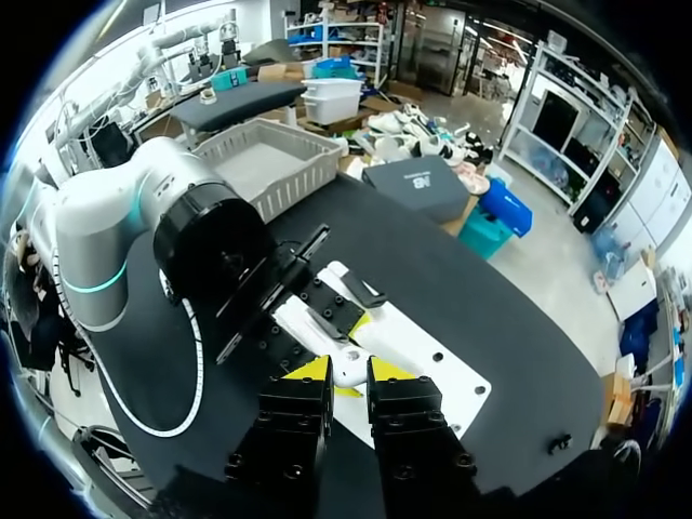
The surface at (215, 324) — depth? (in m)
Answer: I'd say 0.285 meters.
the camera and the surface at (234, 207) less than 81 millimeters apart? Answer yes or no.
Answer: No.
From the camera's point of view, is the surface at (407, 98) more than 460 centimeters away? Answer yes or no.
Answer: No.
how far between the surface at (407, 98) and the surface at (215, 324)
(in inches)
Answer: About 118.5 inches.
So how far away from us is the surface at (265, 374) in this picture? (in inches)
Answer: Roughly 10.1 inches from the viewpoint.
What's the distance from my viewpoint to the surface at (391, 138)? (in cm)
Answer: It's roughly 77.5 centimeters from the lens.
